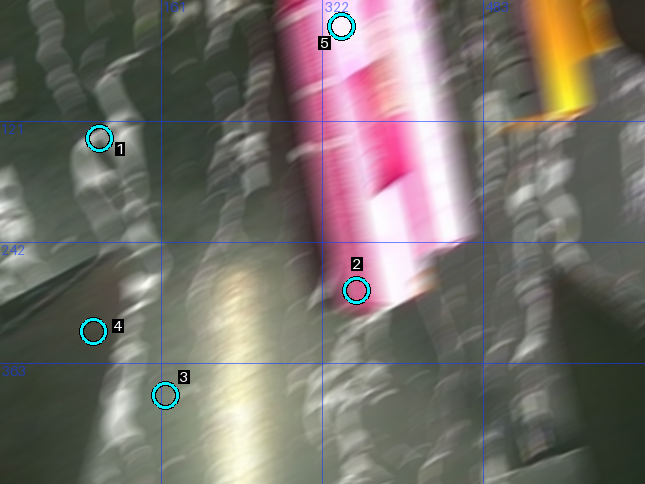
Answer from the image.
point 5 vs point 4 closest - point 4
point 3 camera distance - 325 mm
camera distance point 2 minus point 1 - 64 mm
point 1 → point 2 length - 148 mm
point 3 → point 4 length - 203 mm
